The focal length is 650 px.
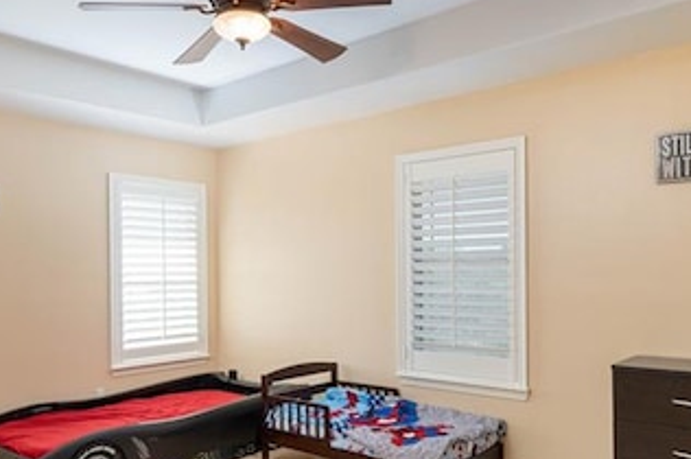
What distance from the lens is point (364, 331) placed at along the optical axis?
5129 millimetres

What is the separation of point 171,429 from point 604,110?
3427 mm

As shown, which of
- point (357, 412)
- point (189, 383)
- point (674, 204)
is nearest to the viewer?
point (674, 204)

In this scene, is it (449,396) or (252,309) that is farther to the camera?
(252,309)

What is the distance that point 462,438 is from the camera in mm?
3849

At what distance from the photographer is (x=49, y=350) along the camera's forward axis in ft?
16.4

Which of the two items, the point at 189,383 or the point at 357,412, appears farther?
the point at 189,383

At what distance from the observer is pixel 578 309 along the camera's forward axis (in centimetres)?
405

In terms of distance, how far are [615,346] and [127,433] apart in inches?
121

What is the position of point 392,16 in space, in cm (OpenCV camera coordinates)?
(28, -128, 406)

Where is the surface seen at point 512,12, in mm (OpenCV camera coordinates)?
(924, -1197, 3724)

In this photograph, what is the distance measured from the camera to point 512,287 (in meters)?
4.31

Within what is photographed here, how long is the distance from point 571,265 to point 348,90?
1.87m

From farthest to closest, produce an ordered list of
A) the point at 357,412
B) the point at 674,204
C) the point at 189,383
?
1. the point at 189,383
2. the point at 357,412
3. the point at 674,204

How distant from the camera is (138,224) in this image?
5677mm

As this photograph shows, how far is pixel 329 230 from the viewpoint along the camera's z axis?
5.41 meters

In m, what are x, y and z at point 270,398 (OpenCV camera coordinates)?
(-0.55, 1.24, 4.67)

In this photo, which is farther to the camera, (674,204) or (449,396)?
(449,396)

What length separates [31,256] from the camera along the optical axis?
4.94 meters

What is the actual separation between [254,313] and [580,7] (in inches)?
148

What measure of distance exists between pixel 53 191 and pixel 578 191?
12.7 ft

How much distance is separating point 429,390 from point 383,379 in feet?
1.41

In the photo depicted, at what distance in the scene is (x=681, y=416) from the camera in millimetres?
3212
